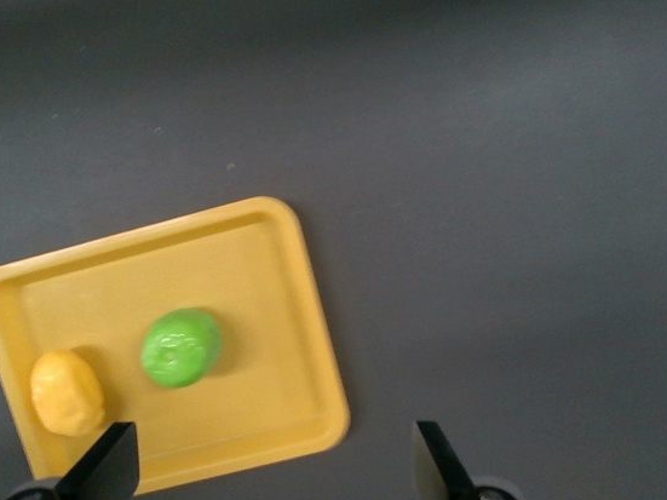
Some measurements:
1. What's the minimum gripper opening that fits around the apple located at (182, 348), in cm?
I'd estimate 8.0cm.
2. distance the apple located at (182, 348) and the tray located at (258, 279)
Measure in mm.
Just about 105mm.
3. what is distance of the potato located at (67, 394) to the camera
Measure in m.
I'd estimate 0.432m.
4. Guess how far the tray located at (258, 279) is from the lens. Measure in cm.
I'd say 47.4cm.
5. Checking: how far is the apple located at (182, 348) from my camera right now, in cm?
About 41.5cm from the camera.
